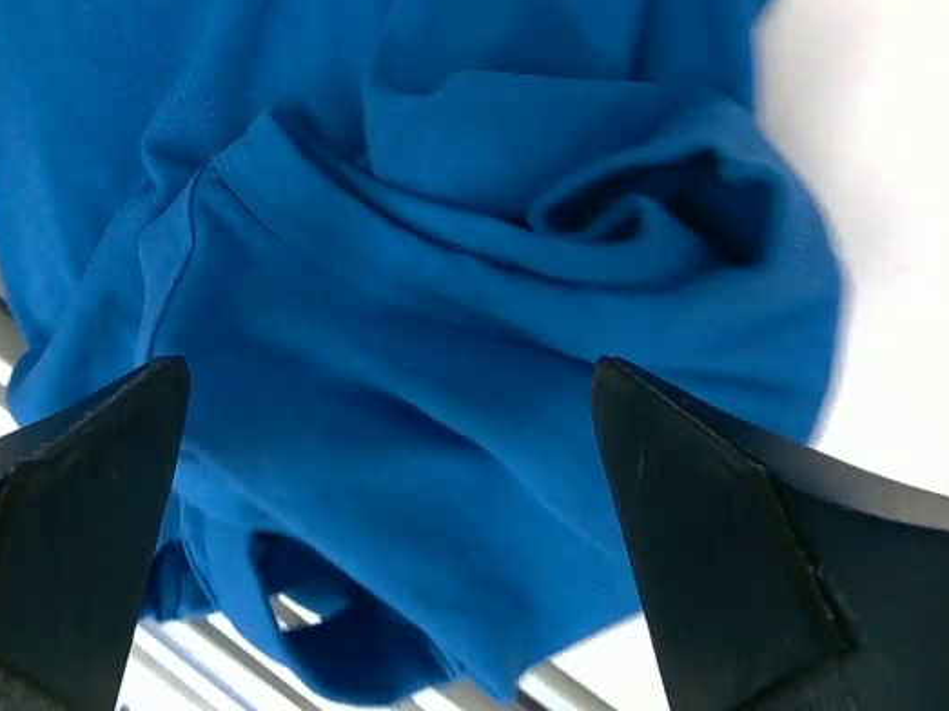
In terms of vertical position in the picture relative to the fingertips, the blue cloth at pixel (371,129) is further up.
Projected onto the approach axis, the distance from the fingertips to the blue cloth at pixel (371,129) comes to 8 centimetres.
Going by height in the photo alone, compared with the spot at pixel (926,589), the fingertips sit higher.
